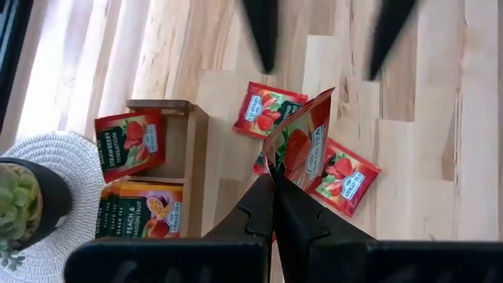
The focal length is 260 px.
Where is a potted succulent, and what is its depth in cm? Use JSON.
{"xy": [35, 196], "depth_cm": 25.1}
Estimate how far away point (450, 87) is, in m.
0.294
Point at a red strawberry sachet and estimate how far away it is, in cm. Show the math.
Position in the image: (130, 137)
Edge pixels: (98, 150), (163, 140)
Span in the image = √((163 − 98)² + (150 − 140)²) = 66 px
Real span ≈ 7.0 cm
Distance = focal length × real span / span in the image = 260 × 7.0 / 66 = 27.6 cm
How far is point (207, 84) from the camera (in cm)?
32.9
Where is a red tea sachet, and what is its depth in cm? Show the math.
Position in the image: (271, 103)
Edge pixels: (262, 138), (277, 89)
Span in the image = √((277 − 262)² + (138 − 89)²) = 51 px
Real span ≈ 6.4 cm
Distance = focal length × real span / span in the image = 260 × 6.4 / 51 = 32.6 cm
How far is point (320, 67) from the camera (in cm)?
31.5
